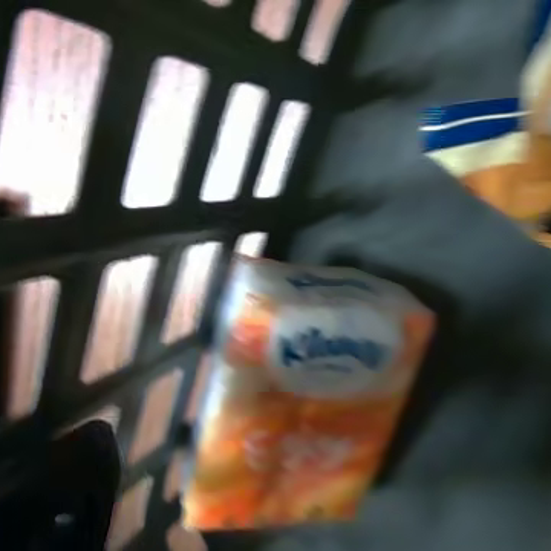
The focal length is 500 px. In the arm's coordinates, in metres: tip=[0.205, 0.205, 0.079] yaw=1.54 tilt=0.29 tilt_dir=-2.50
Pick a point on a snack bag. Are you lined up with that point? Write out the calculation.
Snack bag: at (323, 328)
Spot straight below the gripper: (365, 382)
Gap right in the image ≈ -0.009 m
Gap up in the image ≈ 0.016 m
Image right, in the arm's axes = (cos(yaw), sin(yaw)) = (cos(1.54), sin(1.54)) = (0.031, 1.000)
Image up, in the arm's axes = (-sin(yaw), cos(yaw)) = (-1.000, 0.031)
Move = gap right * image right + gap up * image up = -0.009 * (0.031, 1.000) + 0.016 * (-1.000, 0.031) = (-0.016, -0.009) m
Goal = tip + move = (0.205, 0.205) + (-0.016, -0.009) = (0.189, 0.196) m
Distance to move = sqrt((-0.016)^2 + (-0.009)^2) = 0.018 m
Lined up (within 0.02 m)? 0.018 < 0.02, so yes
